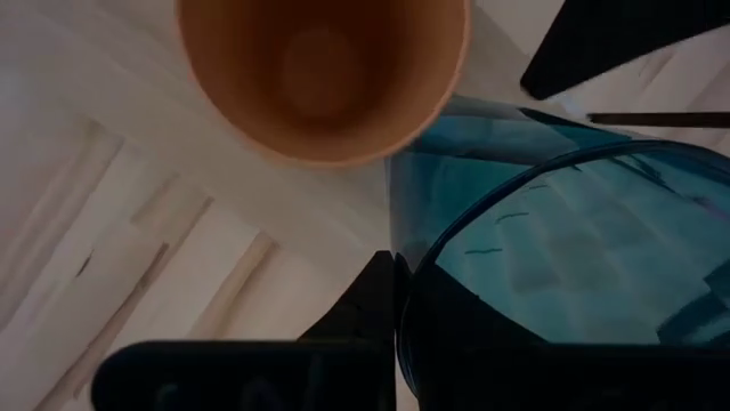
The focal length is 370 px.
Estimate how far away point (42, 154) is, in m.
0.249
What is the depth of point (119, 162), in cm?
25.7
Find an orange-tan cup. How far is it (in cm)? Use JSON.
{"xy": [327, 73], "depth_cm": 22.9}
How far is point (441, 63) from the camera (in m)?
0.126
